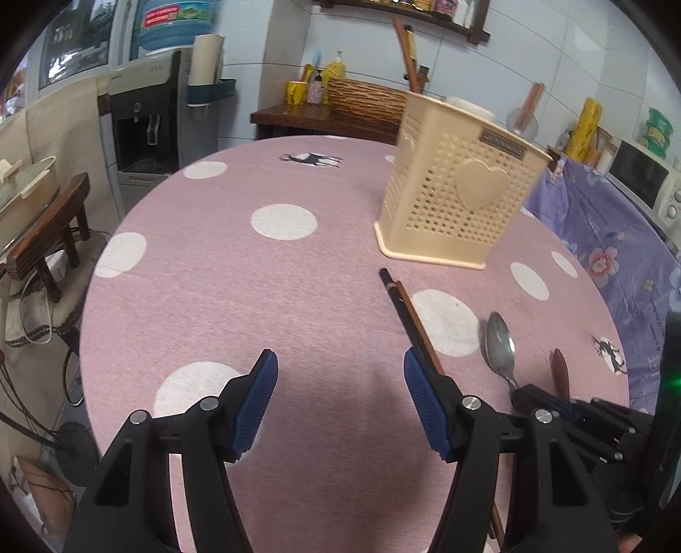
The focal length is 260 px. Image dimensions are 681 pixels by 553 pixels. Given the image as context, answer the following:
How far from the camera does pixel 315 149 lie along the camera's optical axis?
0.450m

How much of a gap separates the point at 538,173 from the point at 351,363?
9.39 inches

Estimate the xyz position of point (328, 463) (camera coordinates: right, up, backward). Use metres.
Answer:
(-0.007, -0.099, -0.120)

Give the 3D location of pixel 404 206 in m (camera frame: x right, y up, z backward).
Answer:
(0.055, 0.068, -0.215)

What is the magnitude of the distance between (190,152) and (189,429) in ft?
2.990

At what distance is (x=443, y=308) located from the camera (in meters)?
0.219

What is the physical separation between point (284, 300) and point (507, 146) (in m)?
0.223

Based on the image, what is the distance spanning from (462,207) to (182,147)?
32.41 inches

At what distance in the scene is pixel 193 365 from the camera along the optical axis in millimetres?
144

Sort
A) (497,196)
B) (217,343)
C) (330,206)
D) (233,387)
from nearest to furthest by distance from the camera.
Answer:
(233,387) < (217,343) < (497,196) < (330,206)

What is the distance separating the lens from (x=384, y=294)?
0.718ft

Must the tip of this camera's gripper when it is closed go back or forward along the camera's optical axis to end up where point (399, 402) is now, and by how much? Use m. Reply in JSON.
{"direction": "forward", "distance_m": 0.023}

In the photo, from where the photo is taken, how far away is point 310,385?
6.02 inches

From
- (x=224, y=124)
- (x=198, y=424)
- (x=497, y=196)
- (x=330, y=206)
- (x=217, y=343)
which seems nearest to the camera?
(x=198, y=424)

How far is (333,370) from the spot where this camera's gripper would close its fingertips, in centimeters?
3.9

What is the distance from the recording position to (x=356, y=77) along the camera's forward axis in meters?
0.895

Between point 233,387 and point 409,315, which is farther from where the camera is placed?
point 409,315

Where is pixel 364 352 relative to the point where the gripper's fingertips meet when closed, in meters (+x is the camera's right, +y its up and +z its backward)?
(0.016, -0.012, -0.046)

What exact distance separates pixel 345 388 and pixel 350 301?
0.073 m

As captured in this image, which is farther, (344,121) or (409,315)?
(344,121)

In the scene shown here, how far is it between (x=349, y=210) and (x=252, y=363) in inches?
8.41

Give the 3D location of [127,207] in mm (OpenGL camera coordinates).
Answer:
(-840, 306, -731)

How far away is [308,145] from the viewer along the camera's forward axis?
18.34 inches

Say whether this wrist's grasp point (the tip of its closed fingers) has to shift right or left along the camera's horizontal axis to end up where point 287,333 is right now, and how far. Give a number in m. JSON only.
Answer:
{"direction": "left", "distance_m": 0.037}

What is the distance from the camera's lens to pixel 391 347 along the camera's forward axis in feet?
0.600

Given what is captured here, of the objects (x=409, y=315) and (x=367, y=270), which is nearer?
(x=409, y=315)

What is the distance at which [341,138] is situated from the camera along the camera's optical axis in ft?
1.766
